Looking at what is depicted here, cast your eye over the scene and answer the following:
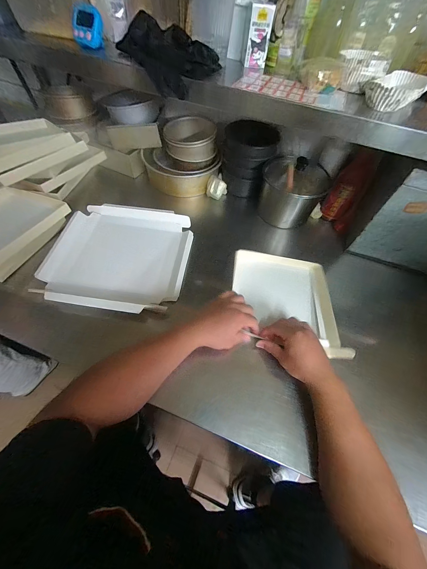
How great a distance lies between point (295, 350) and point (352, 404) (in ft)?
0.39

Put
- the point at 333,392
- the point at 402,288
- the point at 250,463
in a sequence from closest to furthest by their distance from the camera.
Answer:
the point at 333,392 → the point at 402,288 → the point at 250,463

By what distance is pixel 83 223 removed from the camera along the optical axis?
1.979 feet

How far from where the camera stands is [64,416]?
32.0cm

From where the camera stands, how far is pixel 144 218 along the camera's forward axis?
66.9cm

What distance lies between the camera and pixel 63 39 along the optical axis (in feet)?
1.64

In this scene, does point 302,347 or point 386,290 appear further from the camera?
point 386,290

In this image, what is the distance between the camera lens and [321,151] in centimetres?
65.6

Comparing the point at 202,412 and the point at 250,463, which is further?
the point at 250,463

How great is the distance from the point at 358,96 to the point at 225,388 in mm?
633

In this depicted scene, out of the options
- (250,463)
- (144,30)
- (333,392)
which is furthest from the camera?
(250,463)

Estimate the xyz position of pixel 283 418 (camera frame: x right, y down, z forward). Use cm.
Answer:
(13.0, 25.0, 41.4)

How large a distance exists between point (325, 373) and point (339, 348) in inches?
4.27

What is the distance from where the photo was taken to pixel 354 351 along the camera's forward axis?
0.45 metres

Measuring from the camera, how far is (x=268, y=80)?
0.45 metres

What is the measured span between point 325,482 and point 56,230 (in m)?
0.78

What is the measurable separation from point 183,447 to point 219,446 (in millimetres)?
161

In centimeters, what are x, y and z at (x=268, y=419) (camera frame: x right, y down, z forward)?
(10.2, 25.2, 41.4)

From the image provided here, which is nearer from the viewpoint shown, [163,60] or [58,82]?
[163,60]

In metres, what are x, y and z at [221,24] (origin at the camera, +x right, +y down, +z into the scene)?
(0.016, -0.511, 0.436)

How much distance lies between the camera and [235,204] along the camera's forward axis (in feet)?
2.47

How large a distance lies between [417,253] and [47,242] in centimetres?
95.5

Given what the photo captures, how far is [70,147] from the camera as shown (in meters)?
0.57
